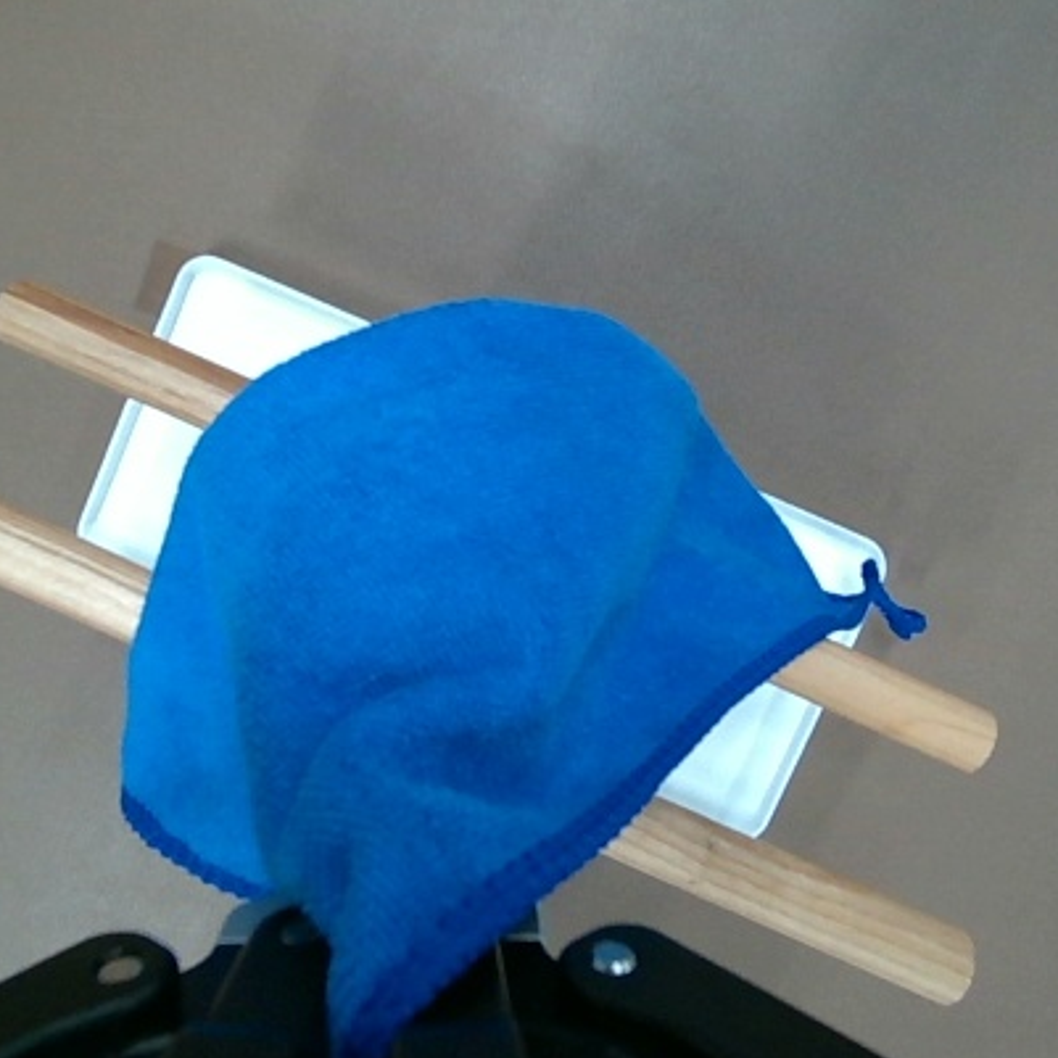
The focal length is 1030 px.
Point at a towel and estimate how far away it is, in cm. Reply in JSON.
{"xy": [470, 576], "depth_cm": 15.2}
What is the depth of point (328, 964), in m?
0.110
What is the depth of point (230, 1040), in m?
0.091
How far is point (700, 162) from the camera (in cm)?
31.7
